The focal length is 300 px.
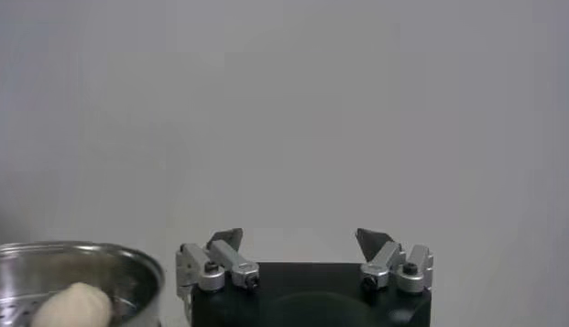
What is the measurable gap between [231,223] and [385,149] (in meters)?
0.30

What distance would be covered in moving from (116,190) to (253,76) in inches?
15.95

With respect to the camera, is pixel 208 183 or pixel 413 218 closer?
pixel 413 218

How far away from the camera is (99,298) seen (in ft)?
1.17

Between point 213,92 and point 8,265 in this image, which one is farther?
point 213,92

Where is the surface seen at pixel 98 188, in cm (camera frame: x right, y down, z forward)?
(-42.5, 5.7, 68.4)

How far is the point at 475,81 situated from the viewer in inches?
16.18

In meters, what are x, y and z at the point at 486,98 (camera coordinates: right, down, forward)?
(0.277, -0.089, 0.406)

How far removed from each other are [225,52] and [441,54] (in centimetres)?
36.2

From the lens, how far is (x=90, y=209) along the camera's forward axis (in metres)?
0.69

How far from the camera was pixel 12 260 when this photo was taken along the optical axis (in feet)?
1.30

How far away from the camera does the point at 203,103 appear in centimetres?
57.3

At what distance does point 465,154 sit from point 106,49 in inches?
29.20

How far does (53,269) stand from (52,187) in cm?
39.7

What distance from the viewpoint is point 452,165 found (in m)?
0.41

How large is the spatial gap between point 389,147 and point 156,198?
0.47 metres

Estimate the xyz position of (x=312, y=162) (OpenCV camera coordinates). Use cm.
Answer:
(4.6, -0.1, 48.3)

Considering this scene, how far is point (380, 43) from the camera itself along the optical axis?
449 mm

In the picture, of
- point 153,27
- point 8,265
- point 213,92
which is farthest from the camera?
point 153,27

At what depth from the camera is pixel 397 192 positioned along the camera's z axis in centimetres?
42.8

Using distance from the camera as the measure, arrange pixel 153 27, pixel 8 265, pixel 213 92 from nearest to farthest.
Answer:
pixel 8 265
pixel 213 92
pixel 153 27

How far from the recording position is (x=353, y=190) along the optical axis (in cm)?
45.3

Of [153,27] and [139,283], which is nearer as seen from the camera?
[139,283]
